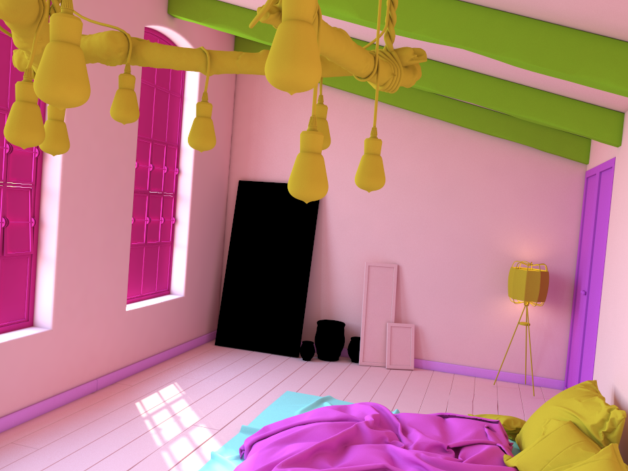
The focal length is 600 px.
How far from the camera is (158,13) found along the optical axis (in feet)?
20.3

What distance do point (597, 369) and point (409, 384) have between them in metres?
2.12

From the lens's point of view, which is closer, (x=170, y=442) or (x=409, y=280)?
(x=170, y=442)

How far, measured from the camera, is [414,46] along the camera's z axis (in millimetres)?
5347

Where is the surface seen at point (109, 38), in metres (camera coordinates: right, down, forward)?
(-0.72, -0.69, 2.10)

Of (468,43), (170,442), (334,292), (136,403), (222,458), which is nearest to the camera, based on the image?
(468,43)

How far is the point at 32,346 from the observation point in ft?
15.9

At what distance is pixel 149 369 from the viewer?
257 inches

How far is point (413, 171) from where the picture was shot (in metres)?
7.53

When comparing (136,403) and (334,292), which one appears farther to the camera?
(334,292)

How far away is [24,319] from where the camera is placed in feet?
16.5

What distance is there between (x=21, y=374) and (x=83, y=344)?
0.77 meters

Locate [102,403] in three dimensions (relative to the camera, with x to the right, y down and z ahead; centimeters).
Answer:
(-192, 152, 541)

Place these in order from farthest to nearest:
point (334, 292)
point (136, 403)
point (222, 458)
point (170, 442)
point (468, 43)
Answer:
point (334, 292)
point (136, 403)
point (170, 442)
point (222, 458)
point (468, 43)

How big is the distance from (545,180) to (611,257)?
83.6 inches

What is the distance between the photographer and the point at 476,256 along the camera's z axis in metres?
7.34

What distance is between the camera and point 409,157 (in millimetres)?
7536

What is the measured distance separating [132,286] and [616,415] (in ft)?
15.9

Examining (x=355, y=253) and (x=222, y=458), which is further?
(x=355, y=253)

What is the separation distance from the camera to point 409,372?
7.31 m

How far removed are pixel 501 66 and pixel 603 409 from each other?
9.14 ft

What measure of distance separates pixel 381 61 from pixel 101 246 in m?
4.30

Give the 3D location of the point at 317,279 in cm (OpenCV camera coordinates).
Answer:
(4, 58, 792)
